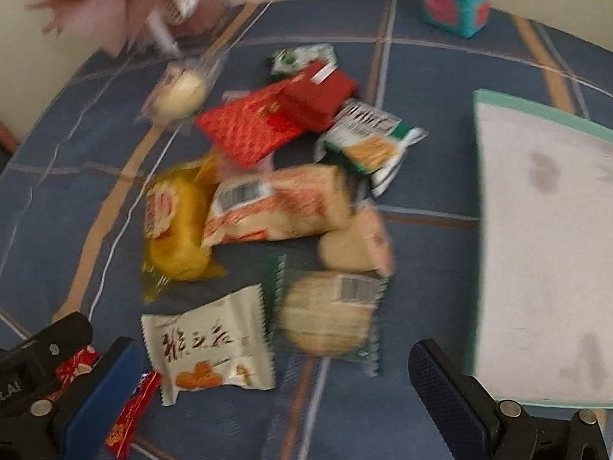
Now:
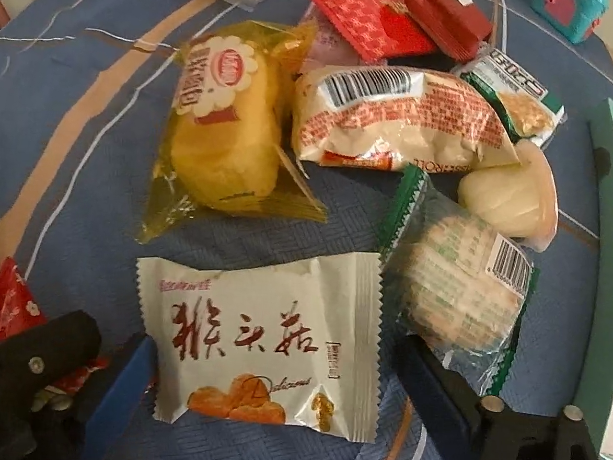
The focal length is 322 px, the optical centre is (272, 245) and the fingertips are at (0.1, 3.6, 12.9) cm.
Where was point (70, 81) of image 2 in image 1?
[84, 210]
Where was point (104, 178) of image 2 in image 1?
[119, 271]
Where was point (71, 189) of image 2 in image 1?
[103, 283]
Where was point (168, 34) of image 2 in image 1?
[140, 164]
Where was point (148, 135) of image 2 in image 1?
[140, 244]
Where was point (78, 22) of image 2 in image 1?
[77, 155]
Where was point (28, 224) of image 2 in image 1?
[80, 308]
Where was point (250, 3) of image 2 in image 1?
[188, 125]
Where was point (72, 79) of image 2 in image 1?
[85, 208]
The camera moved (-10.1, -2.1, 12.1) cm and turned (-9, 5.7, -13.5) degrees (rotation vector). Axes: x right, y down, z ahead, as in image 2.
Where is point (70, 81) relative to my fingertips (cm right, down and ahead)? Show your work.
In image 1: (84, 210)
Lens distortion: too large to triangulate
Estimated depth ~ 13.9 cm
Right of the camera ~ -11.5 cm
Down from the camera ~ -9.3 cm
From the fingertips = (right, down, depth) - fingertips = (-11.5, -9.3, 13.9) - (0.1, 3.6, 12.9) = (-11.6, -12.9, 1.0) cm
Would the fingertips close on that exact spot? no
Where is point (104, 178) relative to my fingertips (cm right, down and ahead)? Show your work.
In image 1: (119, 271)
Lens distortion: too large to triangulate
Estimated depth ~ 11.3 cm
Right of the camera ~ -6.6 cm
Down from the camera ~ -2.6 cm
From the fingertips = (right, down, depth) - fingertips = (-6.6, -2.6, 11.3) - (0.1, 3.6, 12.9) = (-6.7, -6.2, -1.6) cm
Would the fingertips close on that exact spot? no
